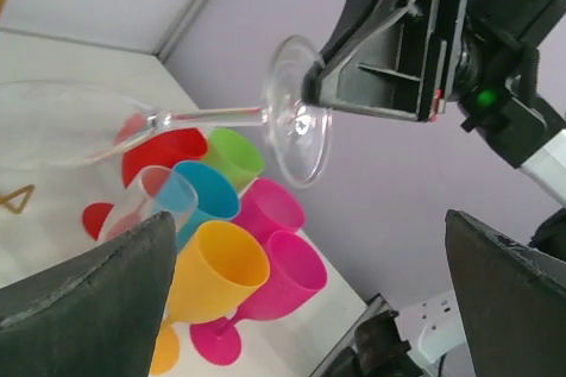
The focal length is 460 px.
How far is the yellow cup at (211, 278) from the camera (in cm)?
43.6
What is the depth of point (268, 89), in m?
0.18
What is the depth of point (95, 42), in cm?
92.2
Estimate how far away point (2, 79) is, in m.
0.65
